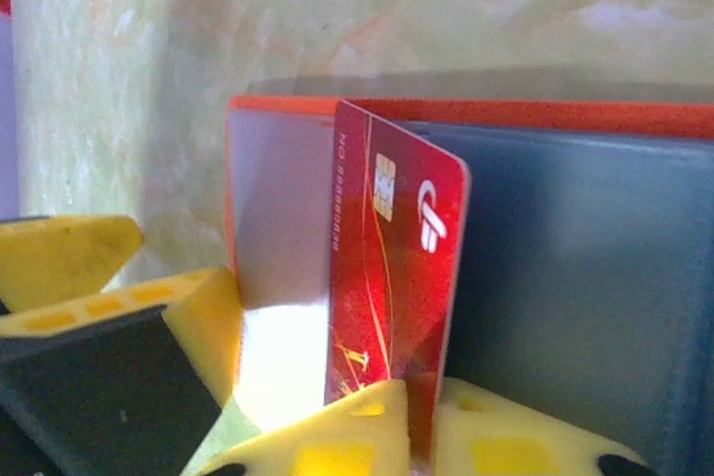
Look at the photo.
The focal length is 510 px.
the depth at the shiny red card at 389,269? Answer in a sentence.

From the viewpoint of this photo, the shiny red card at 389,269 is 9 cm away.

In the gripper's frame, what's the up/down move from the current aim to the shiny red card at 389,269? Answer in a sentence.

For the arm to point straight at the shiny red card at 389,269, its up/down shift in the gripper's own frame is 2 cm up.

